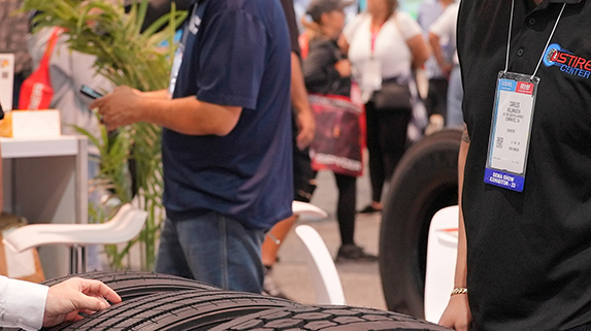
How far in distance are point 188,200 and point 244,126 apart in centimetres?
26

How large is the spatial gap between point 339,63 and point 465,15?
5759 millimetres

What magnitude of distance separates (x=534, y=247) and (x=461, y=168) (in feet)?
1.04

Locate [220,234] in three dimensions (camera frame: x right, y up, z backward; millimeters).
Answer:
(-210, -193, -3682)

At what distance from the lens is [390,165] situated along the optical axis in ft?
29.6

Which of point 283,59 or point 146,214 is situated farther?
point 146,214

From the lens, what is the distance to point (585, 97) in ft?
6.34

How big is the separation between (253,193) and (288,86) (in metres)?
0.35

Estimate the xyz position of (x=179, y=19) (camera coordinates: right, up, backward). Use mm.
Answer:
(-500, 635, -5706)

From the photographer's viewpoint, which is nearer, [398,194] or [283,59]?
[283,59]

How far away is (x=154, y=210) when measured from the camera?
5.02m

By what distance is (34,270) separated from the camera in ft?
14.1

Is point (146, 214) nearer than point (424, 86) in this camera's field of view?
Yes

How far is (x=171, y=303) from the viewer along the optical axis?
2.00 meters

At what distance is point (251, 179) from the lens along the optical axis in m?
3.67

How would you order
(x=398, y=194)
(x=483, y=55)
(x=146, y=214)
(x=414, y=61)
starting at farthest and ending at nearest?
(x=414, y=61) → (x=398, y=194) → (x=146, y=214) → (x=483, y=55)

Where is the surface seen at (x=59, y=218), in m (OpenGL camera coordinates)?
(-0.87, -0.19, -4.81)

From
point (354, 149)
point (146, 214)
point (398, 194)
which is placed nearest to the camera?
point (146, 214)

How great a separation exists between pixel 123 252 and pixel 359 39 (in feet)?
14.2

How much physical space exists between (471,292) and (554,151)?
0.94ft

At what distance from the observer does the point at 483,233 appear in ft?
6.79

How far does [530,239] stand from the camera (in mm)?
2007

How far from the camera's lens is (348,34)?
396 inches
